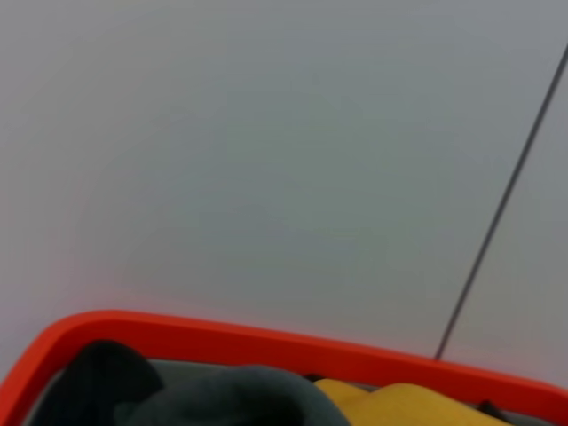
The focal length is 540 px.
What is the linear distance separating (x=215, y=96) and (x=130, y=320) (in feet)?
0.41

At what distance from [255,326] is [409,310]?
91mm

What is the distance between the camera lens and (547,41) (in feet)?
0.86

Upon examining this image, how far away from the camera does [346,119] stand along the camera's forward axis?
267 mm

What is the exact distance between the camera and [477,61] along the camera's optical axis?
266mm

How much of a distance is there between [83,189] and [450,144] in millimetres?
185

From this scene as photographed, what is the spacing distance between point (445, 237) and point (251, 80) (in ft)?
0.45

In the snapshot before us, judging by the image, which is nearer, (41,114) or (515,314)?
(41,114)

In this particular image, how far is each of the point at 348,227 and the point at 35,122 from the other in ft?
0.53

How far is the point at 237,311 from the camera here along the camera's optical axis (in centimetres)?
30.1

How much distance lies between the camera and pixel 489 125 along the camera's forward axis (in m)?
0.28

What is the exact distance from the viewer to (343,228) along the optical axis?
0.953ft

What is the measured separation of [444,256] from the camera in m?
0.31

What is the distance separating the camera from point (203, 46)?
24.5 centimetres

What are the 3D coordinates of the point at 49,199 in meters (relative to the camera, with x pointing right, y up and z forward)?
(-0.109, 0.008, 0.259)

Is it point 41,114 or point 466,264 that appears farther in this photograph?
point 466,264

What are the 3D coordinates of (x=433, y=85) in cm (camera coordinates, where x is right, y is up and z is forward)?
(7.6, 6.4, 26.8)

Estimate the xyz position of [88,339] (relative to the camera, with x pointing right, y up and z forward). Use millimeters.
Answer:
(-95, -62, 274)

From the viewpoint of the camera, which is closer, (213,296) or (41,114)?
(41,114)

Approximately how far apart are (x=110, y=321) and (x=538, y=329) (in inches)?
10.05

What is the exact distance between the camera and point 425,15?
25.2 cm
